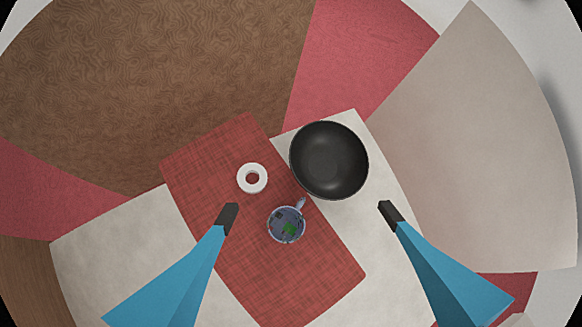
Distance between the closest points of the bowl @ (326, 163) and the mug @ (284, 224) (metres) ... 0.01 metres
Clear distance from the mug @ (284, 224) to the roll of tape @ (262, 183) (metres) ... 0.05 metres
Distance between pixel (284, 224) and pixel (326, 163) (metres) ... 0.18 metres
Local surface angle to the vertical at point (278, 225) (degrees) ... 90 degrees
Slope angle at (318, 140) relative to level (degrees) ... 41 degrees
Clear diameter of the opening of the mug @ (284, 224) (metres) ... 0.07 metres
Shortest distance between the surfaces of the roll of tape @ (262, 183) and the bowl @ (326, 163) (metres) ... 0.05 metres
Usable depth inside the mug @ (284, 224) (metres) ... 0.05 metres
